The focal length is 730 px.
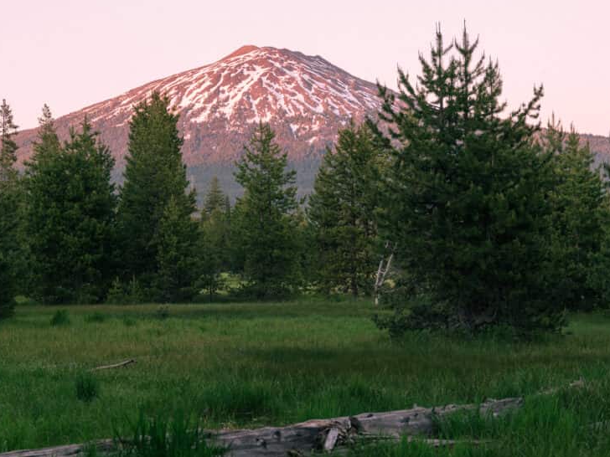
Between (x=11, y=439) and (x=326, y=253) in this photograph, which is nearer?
(x=11, y=439)

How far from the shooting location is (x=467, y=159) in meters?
18.5

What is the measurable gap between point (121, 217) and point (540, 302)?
120ft

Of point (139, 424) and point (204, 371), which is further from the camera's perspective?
point (204, 371)

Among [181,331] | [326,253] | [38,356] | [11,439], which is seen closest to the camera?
[11,439]

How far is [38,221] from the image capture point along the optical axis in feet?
150

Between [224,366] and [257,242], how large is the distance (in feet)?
139

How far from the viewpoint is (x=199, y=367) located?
12975mm

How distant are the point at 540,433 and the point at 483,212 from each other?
12.8 meters

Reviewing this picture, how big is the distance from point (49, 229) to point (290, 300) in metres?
17.1

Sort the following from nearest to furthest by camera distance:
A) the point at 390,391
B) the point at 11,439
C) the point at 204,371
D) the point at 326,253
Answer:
the point at 11,439, the point at 390,391, the point at 204,371, the point at 326,253

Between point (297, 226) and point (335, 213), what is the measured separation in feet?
10.6

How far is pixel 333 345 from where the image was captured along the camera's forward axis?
61.9 ft

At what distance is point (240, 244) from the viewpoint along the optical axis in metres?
56.9

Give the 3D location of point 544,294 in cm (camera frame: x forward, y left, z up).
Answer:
(1952, -624, -171)

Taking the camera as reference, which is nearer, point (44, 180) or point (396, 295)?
point (396, 295)

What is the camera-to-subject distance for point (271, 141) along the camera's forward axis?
203 feet

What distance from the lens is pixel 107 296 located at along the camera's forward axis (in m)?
48.5

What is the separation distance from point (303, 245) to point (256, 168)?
7.22 m

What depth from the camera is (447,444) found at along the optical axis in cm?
609

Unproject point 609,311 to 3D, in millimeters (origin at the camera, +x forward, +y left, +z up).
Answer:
(14543, -5891, -1605)

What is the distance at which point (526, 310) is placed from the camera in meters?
19.5

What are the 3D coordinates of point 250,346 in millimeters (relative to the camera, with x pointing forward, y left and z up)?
(17702, 1323, -2857)
